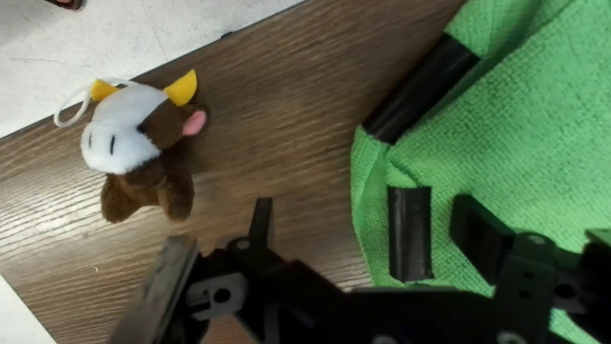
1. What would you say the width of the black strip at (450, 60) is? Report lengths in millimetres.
My estimate is 17 mm.
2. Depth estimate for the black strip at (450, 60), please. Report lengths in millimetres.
Close to 136 mm.
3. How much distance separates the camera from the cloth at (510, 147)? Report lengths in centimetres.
Maybe 14.5 cm.
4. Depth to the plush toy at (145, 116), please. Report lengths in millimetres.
The depth is 150 mm.
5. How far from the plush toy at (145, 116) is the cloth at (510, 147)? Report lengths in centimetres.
approx 15.4 cm
